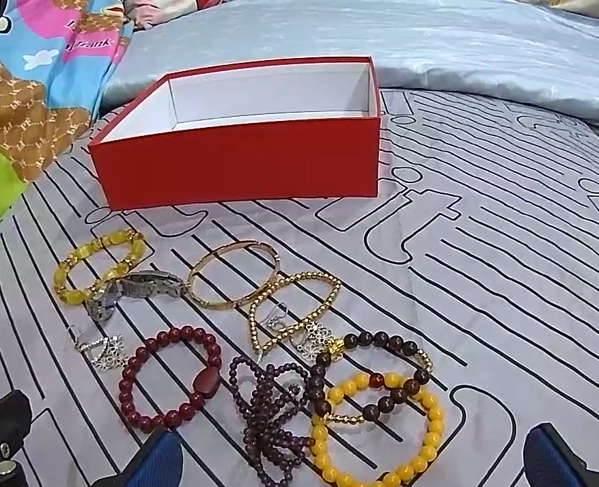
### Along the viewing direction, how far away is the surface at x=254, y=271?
~27 cm

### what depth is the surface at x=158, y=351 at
~23 cm

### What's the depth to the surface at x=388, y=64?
~50 cm

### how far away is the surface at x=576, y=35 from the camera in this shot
~86 cm

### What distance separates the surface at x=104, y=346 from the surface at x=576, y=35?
~122 cm

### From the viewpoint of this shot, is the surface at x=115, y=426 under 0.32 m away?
yep

